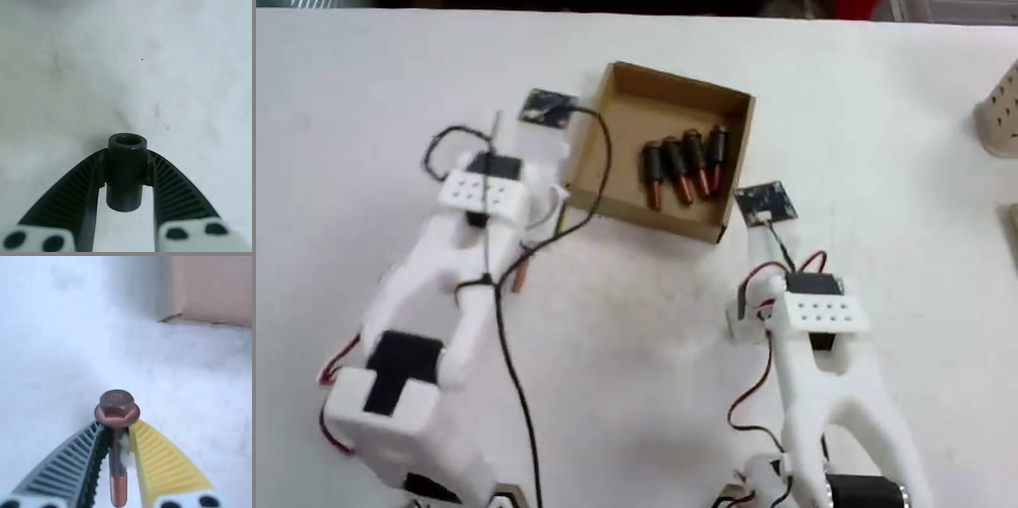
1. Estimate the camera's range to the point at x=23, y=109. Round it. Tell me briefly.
Estimated at 14 centimetres.
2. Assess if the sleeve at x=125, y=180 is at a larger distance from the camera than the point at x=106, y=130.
No.
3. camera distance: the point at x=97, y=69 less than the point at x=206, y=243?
No.
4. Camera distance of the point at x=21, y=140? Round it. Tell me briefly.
That's 15 centimetres.
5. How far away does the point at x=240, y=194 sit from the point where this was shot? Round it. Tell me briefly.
Roughly 16 centimetres from the viewpoint.
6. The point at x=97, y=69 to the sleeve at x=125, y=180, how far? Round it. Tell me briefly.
roughly 7 centimetres
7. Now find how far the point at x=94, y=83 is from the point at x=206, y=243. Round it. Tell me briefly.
That's roughly 10 centimetres.
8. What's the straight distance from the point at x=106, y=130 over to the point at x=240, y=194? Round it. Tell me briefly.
10 centimetres or so.
